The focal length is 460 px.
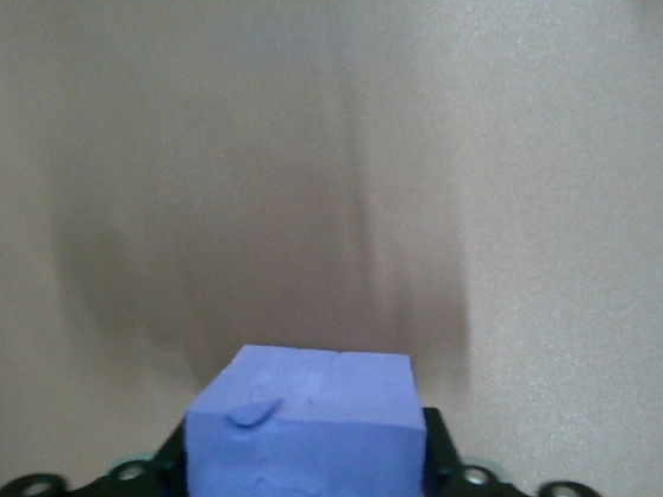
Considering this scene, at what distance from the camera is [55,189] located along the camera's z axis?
183 mm

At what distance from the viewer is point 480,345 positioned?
16.0cm

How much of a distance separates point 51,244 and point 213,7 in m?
0.11

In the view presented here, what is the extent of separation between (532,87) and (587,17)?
0.088 ft

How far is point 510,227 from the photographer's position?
0.512ft

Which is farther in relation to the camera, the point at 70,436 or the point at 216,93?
the point at 70,436

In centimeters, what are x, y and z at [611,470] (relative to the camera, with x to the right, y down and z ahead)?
(9.8, 7.8, 15.4)

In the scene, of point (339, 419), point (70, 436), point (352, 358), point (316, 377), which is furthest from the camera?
point (70, 436)

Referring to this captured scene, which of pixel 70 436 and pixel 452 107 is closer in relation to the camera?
pixel 452 107

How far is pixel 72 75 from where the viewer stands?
0.585ft

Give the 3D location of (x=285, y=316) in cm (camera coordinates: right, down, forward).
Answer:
(-1.7, 2.5, 17.0)

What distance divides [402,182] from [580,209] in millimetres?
60

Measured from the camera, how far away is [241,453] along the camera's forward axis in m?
0.11

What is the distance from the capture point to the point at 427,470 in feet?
0.41

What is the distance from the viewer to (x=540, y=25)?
15.1cm

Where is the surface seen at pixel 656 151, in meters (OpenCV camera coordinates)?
(0.106, -0.032, 0.147)

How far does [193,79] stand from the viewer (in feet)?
0.56

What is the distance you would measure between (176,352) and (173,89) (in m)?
0.10

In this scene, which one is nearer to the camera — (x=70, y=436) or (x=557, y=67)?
(x=557, y=67)

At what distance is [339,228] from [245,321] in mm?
49

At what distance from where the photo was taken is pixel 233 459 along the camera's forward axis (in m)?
0.11

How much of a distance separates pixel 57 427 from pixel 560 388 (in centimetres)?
19.8

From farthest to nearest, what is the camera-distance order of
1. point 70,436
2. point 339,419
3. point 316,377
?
point 70,436 > point 316,377 > point 339,419
